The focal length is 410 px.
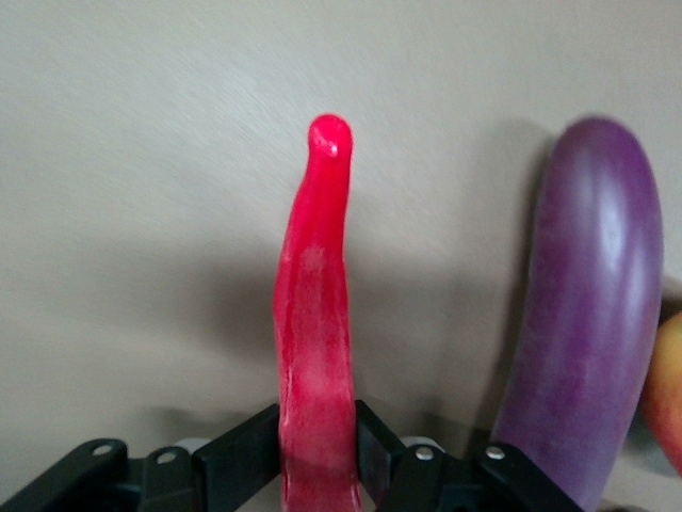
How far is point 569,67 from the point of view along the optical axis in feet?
0.461

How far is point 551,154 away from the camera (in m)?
0.132

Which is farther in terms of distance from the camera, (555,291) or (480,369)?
(480,369)

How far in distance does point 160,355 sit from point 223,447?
1.81 inches

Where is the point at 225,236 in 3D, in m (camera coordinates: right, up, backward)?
(-0.040, 0.008, -0.139)

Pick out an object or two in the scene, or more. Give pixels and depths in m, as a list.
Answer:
- red chili pepper (314, 320): 0.116 m

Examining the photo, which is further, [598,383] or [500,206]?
[500,206]

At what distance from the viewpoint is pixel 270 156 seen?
136mm

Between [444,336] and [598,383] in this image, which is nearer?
[598,383]

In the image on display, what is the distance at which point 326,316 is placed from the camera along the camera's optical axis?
0.117 meters

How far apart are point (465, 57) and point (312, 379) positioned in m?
0.115

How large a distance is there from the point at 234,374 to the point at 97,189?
77 millimetres

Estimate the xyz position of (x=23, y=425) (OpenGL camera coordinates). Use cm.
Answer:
(-11.2, -5.7, -14.3)

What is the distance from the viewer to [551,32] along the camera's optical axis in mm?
138

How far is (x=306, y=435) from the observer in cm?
12.1

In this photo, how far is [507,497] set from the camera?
0.093 m

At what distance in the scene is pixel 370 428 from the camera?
12.9 cm

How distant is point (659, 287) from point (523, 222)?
4.5 centimetres
